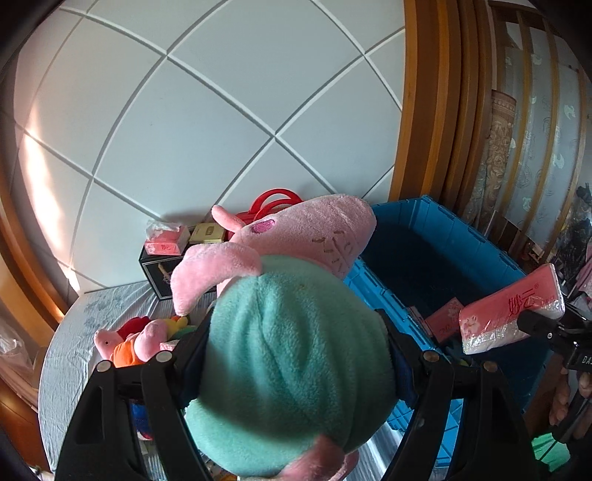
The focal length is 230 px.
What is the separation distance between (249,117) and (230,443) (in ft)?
2.263

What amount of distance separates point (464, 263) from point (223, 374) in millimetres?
663

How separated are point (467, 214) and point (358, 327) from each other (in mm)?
1189

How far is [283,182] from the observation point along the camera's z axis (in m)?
0.725

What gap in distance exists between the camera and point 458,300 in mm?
521

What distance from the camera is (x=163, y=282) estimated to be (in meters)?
0.630

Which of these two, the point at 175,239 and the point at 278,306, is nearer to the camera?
the point at 278,306

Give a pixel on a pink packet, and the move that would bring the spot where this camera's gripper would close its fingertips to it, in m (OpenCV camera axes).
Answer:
[444, 318], offset (0.410, 0.148, 0.383)

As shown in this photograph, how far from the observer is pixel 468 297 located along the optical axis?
19.85 inches

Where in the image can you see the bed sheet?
(74, 333)

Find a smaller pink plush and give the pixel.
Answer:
(129, 344)

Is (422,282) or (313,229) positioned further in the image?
(422,282)

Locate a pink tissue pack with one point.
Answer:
(510, 310)

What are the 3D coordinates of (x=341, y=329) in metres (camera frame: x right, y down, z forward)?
(0.018, 0.031, 0.085)

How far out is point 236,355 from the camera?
3.05 inches

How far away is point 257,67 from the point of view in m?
0.475

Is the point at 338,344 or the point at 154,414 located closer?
the point at 154,414

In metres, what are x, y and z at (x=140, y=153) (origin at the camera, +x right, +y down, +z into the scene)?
(-0.452, -0.286, 0.506)

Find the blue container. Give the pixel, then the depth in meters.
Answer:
(444, 241), 0.572 meters

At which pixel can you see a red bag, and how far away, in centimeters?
(269, 204), 57.4 centimeters

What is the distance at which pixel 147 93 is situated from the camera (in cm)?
41.0

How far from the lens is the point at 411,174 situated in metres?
0.720

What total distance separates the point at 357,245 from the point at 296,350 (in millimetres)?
77
